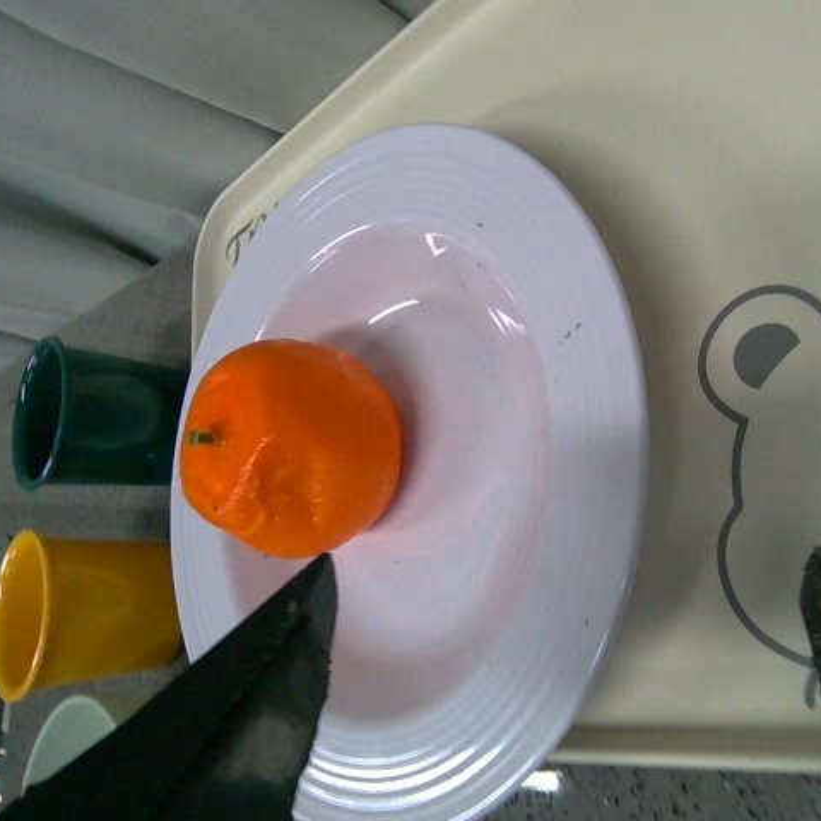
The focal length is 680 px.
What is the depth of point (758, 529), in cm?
16.2
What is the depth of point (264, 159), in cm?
32.3
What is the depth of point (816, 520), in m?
0.154
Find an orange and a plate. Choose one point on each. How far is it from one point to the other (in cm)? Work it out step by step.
Orange: at (291, 428), depth: about 20.5 cm
Plate: at (433, 255), depth: about 23.4 cm
Difference in the image plane: about 7.1 cm
Depth difference = 23.4 - 20.5 = 2.9 cm
Straight-line distance = sqrt(difference in the image plane^2 + depth difference^2) = sqrt(7.1^2 + 2.9^2) = 7.7 cm
